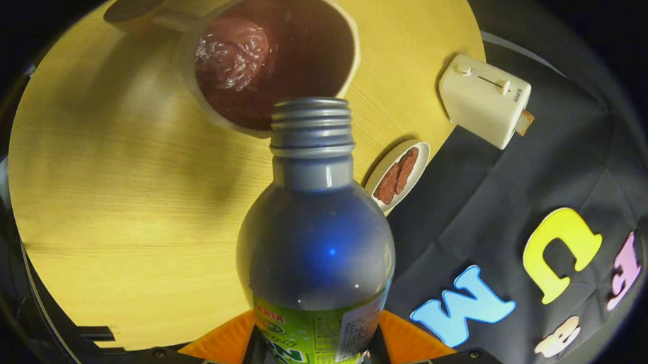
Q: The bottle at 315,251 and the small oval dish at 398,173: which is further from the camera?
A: The small oval dish
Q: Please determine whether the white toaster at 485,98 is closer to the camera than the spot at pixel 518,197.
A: Yes
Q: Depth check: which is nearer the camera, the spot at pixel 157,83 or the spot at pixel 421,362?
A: The spot at pixel 421,362
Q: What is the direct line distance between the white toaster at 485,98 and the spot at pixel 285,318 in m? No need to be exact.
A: 0.45 m
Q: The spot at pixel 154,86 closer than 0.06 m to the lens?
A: No
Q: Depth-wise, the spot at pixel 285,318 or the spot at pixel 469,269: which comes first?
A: The spot at pixel 285,318
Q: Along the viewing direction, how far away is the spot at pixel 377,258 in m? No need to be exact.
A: 0.08 m
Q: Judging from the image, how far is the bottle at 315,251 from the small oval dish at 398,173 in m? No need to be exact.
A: 0.46 m
